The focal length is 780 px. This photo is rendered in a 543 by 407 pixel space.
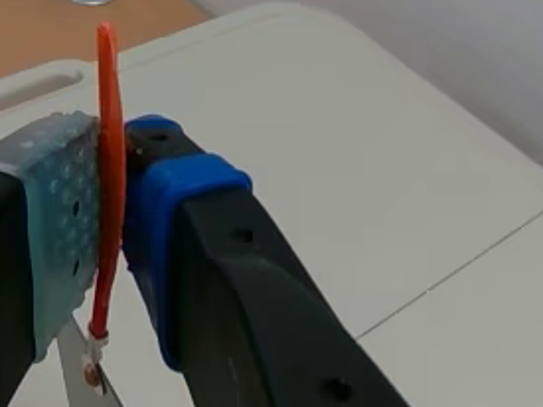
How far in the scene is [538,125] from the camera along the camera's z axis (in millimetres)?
693

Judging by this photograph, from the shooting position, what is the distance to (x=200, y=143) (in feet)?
1.719

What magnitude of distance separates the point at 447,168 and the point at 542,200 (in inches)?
2.56

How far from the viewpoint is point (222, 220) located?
0.316 feet

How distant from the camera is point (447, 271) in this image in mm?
491

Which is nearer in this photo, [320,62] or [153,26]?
[320,62]

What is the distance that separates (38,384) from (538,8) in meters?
0.487

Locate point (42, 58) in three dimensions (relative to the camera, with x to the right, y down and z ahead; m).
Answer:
(-0.265, -0.168, 0.863)

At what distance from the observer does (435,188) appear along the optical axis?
0.535 meters

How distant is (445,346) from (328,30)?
11.15 inches

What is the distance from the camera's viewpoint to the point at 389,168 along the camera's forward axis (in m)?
0.540

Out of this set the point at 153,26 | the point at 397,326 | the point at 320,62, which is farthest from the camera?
the point at 153,26

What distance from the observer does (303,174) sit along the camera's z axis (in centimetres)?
52.2

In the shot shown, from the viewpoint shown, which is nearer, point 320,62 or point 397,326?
point 397,326

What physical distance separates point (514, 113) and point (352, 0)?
199mm

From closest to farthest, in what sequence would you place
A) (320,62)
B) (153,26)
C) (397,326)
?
(397,326) → (320,62) → (153,26)

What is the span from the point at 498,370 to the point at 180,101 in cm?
26.6

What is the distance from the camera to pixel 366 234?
0.500 metres

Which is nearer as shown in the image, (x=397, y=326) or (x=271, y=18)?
(x=397, y=326)

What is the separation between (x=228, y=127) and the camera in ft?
1.763

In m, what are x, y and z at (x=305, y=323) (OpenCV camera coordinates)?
(0.003, 0.011, 0.076)

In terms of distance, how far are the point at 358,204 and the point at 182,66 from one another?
0.554ft

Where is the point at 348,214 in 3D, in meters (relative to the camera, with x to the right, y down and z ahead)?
(0.048, 0.006, 0.507)
